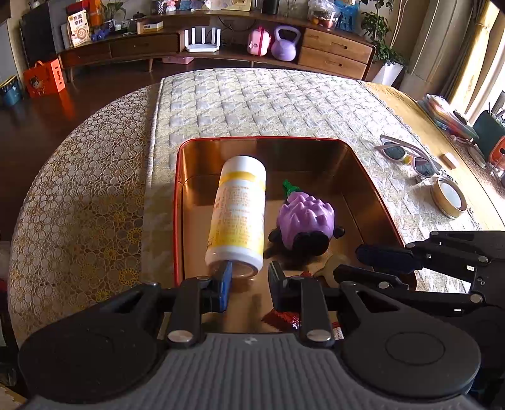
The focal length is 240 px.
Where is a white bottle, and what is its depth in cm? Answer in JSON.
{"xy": [235, 235], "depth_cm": 17.0}
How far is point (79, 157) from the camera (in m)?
0.277
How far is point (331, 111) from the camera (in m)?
0.400
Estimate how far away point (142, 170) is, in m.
0.272
